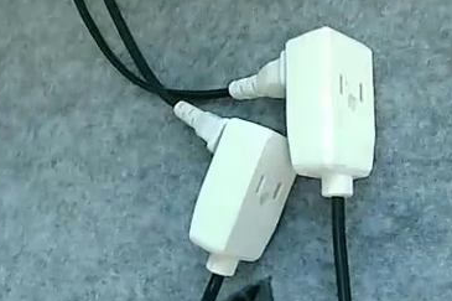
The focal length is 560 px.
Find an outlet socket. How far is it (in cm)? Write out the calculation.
Location: (243, 187)
Edges: (215, 271), (268, 128)
Apparent size = sqrt((268 - 215)^2 + (271 - 128)^2) = 153 px
Real size: about 5.4 cm
Distance from the camera = focal length * real size / apparent size = 560 * 5.4 / 153 = 19.8 cm
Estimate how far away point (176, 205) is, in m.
0.248
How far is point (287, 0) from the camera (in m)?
0.239
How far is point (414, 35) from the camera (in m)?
0.213
